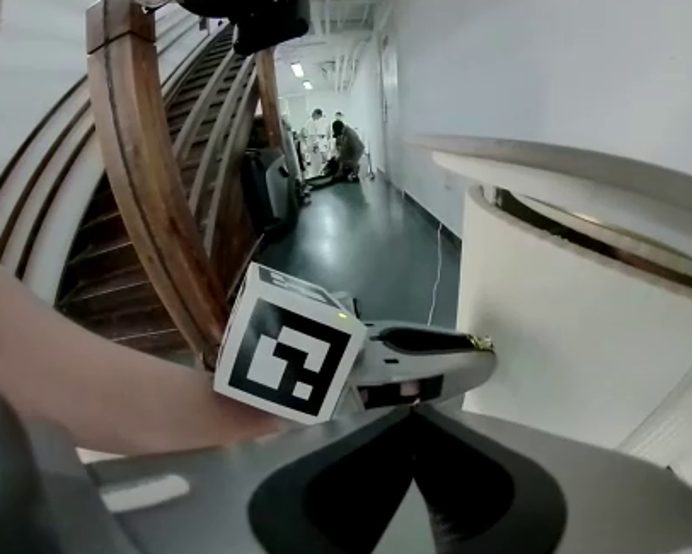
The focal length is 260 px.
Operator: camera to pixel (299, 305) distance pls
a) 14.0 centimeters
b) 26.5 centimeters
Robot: a
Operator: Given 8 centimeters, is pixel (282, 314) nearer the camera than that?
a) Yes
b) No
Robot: b
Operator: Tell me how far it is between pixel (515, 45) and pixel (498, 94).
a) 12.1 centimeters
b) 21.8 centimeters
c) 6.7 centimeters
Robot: b
